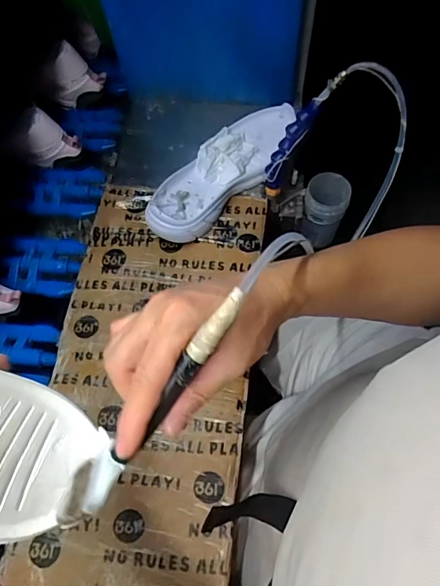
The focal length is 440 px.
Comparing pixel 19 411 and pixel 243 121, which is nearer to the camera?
pixel 19 411

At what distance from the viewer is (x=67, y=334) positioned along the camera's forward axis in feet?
1.872

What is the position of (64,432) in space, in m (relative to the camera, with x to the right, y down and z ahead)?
(-0.103, 0.093, 0.290)

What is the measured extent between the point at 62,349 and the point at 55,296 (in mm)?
108

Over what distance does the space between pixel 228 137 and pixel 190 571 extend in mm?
556

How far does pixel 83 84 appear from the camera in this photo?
76.7cm

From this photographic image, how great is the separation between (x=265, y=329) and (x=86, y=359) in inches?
12.96

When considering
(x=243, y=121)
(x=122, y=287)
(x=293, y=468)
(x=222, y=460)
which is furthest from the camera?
(x=243, y=121)

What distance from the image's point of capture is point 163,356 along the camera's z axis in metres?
0.259

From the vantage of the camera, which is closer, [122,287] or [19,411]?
[19,411]

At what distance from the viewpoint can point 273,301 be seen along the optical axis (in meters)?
0.301

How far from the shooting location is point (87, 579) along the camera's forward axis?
0.454 meters

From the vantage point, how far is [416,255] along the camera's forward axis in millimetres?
354

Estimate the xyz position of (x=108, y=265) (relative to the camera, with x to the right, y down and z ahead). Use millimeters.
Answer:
(-157, -39, 613)

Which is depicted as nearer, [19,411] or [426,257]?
[19,411]

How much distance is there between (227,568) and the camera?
1.488ft

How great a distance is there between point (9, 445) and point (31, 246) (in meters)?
0.473

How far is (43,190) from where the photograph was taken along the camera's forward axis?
713 mm

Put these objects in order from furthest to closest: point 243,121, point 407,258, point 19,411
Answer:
point 243,121
point 407,258
point 19,411

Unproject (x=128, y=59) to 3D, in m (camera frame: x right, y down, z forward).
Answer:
(-0.148, -0.380, 0.707)

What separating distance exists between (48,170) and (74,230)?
11.3 centimetres

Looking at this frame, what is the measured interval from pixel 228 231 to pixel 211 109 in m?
0.252

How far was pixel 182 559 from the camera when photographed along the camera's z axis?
0.455 meters
